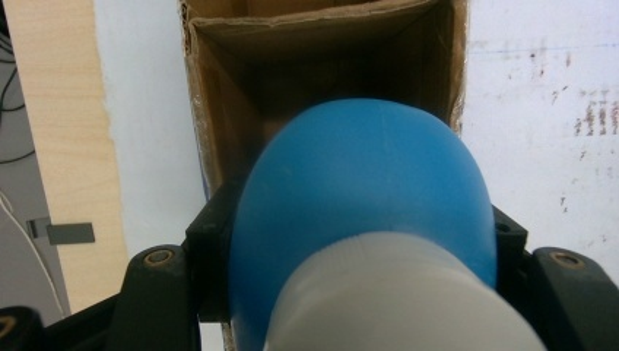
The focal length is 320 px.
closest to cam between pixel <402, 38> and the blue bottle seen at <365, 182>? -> The blue bottle seen at <365, 182> is nearer.
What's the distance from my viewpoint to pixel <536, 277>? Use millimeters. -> That's 67 millimetres.
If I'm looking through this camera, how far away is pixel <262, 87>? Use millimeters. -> Maybe 272 millimetres.
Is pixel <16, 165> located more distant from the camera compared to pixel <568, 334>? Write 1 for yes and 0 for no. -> 1
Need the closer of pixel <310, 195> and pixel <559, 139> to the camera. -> It's pixel <310, 195>.
